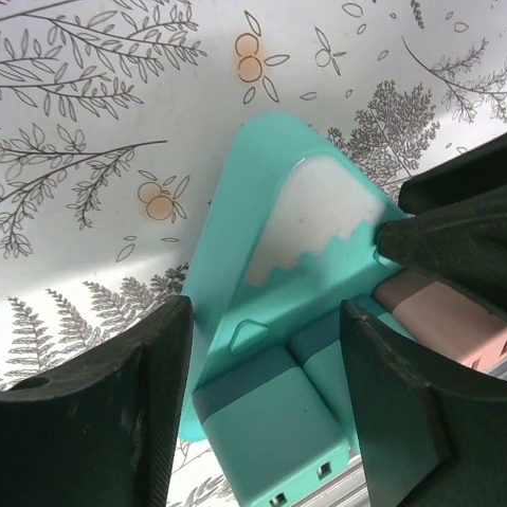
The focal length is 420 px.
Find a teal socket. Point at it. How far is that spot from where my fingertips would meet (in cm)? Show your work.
Where the fingertips would meet: at (265, 306), depth ≈ 14.9 cm
Teal socket: at (276, 437), depth ≈ 13.8 cm
Ahead = object depth − fingertip depth = 13.8 − 14.9 = -1.1 cm
Right of the fingertips ≈ 0.4 cm
Down from the fingertips ≈ 4.3 cm
Distance = √(ahead² + right² + down²) = √((-1.1)² + 0.4² + 4.3²) = 4.5 cm
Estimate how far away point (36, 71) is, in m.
0.125
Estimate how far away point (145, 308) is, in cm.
17.4
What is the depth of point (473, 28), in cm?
18.8
